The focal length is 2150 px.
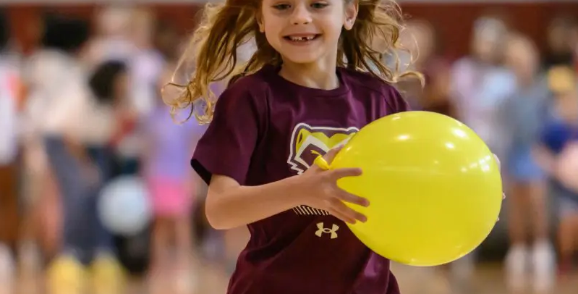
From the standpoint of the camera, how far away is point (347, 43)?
17.5 ft

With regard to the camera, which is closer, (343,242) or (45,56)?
(343,242)

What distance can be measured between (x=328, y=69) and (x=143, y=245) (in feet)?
38.4

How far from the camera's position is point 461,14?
19428mm

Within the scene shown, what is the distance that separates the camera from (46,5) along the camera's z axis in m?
19.3

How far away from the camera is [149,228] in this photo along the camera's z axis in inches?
653

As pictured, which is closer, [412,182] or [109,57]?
[412,182]

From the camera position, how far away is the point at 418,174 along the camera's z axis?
435cm

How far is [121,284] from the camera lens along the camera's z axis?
48.0 ft

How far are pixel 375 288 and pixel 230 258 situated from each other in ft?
37.6

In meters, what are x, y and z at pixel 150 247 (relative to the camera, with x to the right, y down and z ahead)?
(-1.06, 0.77, 16.45)

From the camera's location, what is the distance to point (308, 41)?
465cm

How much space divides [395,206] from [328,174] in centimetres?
33

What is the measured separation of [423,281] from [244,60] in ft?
31.1

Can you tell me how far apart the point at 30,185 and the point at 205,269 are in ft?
6.49

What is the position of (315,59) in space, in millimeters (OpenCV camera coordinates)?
(59, -192, 4738)

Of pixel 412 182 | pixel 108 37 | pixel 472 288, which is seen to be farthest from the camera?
pixel 108 37

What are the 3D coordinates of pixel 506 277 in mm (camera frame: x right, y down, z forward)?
(1530, 917, 15173)

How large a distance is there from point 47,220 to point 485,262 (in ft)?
11.5

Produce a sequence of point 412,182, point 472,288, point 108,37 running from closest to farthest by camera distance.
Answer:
point 412,182
point 472,288
point 108,37

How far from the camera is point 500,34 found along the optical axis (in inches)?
704

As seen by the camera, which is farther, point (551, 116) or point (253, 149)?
point (551, 116)

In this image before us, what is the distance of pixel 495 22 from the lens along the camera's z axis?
61.2 feet
